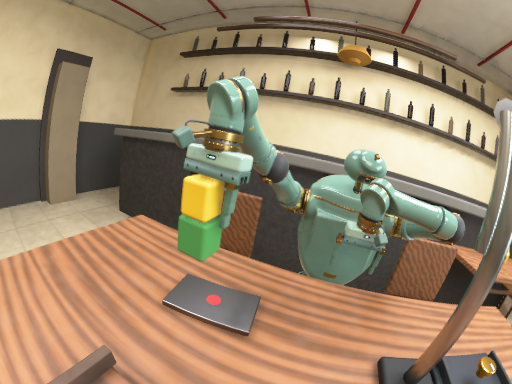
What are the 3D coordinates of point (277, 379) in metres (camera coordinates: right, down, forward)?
(0.041, 0.355, 0.287)

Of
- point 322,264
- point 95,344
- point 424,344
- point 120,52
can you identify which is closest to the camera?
point 95,344

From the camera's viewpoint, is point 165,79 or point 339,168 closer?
point 339,168

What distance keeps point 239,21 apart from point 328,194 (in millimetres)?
3255

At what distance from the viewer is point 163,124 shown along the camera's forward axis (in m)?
3.311

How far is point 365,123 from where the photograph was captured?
2.313 meters

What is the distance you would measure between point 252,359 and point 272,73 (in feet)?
9.889

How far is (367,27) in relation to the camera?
4.955 feet

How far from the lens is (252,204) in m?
1.318

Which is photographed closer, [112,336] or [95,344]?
[95,344]

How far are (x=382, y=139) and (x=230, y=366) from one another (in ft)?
8.999

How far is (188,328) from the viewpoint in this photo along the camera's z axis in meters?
0.380

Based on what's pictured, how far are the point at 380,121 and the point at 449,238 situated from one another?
7.691ft

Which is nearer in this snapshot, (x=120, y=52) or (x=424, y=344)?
(x=424, y=344)

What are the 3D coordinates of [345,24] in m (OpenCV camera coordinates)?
(0.941, -1.761, 1.587)

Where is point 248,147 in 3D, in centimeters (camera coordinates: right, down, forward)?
(-1.6, -9.5, 44.3)

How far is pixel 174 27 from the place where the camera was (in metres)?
2.771

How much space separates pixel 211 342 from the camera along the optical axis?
35.7 centimetres

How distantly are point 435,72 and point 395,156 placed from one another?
1.449 metres

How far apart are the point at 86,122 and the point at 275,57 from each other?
3227 millimetres

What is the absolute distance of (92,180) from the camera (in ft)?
10.015

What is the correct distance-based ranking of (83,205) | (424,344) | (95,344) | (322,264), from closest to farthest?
(95,344) → (424,344) → (322,264) → (83,205)

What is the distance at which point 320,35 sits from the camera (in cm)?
228.2
